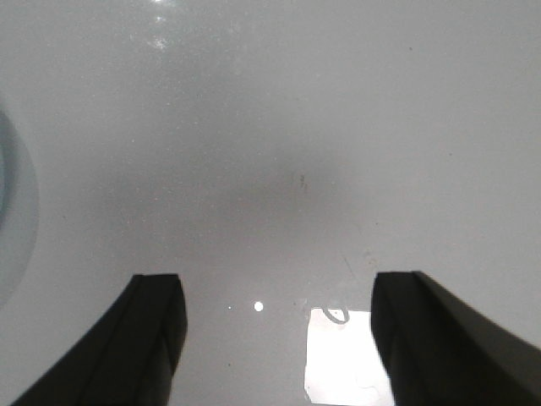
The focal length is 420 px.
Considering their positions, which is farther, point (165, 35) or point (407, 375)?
point (165, 35)

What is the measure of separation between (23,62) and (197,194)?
0.139m

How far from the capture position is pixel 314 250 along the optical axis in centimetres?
25.8

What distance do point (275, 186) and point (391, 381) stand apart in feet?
0.564

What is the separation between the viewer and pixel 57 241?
0.854ft

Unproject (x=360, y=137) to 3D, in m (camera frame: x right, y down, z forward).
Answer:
(0.058, -0.035, 0.262)

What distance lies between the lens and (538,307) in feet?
0.835

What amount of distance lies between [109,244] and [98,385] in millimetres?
199

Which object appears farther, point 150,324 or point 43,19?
point 43,19

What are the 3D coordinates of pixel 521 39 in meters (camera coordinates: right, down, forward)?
(0.160, -0.097, 0.264)

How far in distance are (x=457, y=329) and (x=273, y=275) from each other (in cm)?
17.8

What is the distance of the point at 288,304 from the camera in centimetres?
25.6

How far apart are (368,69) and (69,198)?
20.4 cm

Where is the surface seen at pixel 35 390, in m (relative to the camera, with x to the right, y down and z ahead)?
(-0.040, 0.034, 0.072)

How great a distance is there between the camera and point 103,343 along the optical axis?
8.3 cm

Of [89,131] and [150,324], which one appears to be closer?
[150,324]

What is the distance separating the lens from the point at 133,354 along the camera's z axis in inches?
3.16

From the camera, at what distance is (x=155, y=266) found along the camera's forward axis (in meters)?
0.258

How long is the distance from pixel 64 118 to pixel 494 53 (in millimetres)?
274

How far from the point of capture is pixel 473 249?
0.257 meters

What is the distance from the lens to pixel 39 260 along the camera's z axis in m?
0.260
